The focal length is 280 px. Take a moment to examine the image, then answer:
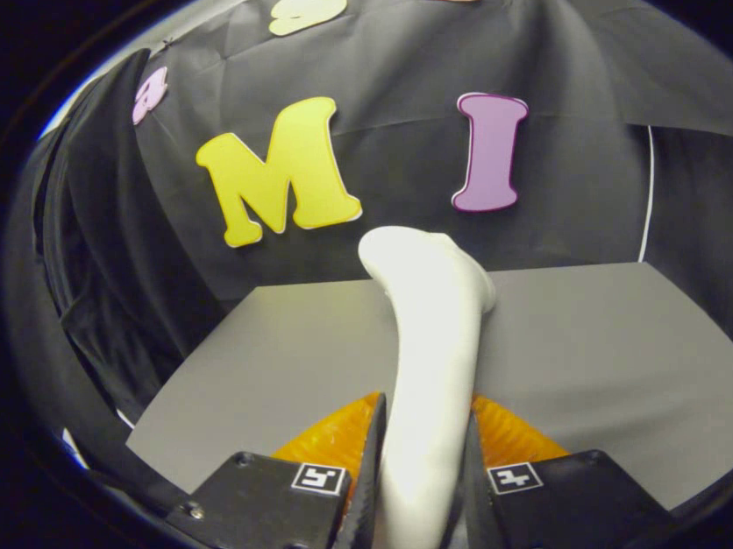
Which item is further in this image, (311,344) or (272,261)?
(272,261)

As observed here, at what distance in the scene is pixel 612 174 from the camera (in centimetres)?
38.5

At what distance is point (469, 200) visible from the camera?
0.530 metres

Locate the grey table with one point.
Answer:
(627, 349)

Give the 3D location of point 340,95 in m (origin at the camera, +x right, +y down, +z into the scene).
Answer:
(-0.073, -0.392, 0.436)

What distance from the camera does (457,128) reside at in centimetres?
45.2

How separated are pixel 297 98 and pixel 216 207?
33.2 centimetres

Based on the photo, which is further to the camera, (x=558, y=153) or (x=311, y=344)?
(x=558, y=153)

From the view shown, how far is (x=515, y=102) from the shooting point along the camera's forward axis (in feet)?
1.308

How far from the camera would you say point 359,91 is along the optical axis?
43.0 cm

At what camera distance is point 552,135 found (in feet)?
1.344

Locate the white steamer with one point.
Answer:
(430,349)

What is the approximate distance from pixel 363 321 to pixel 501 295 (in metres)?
0.120

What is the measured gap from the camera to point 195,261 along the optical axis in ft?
2.229

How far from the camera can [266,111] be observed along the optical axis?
45.8 centimetres

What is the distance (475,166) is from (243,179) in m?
0.482

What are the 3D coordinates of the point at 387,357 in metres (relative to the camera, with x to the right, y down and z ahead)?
(0.013, 0.066, 0.187)

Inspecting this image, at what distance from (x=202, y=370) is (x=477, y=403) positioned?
0.757 ft
